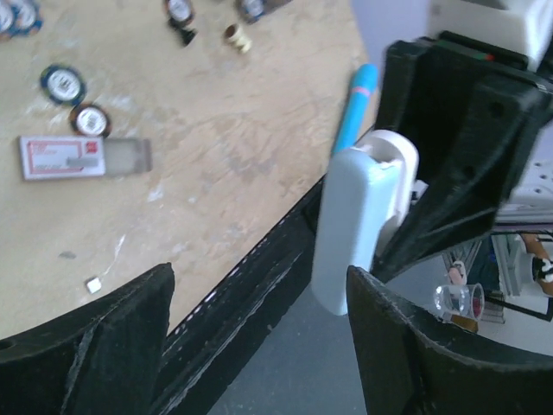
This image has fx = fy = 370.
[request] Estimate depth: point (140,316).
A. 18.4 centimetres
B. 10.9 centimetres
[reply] B
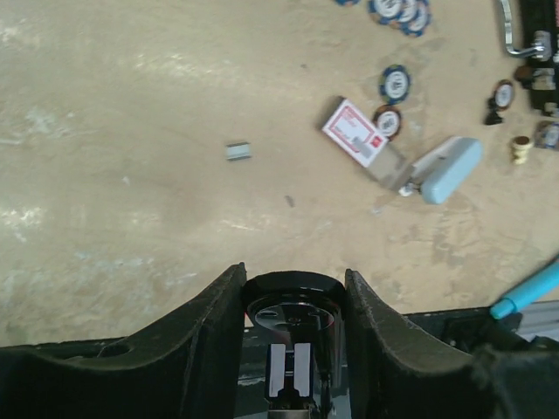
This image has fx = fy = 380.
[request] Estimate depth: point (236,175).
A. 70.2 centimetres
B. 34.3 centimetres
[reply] B
